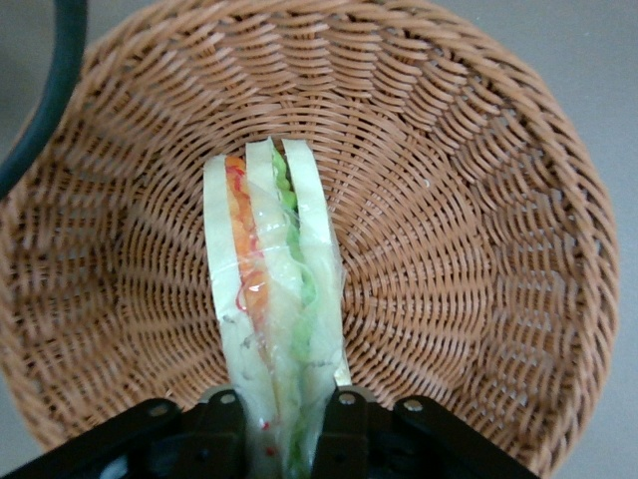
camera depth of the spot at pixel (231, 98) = 20.0 centimeters
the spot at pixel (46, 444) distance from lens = 19.3 centimeters
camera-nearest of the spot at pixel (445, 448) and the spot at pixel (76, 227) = the spot at pixel (445, 448)
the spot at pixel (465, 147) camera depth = 19.3 centimeters
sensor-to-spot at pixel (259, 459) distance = 11.2 centimeters
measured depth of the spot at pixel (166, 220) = 21.5 centimeters
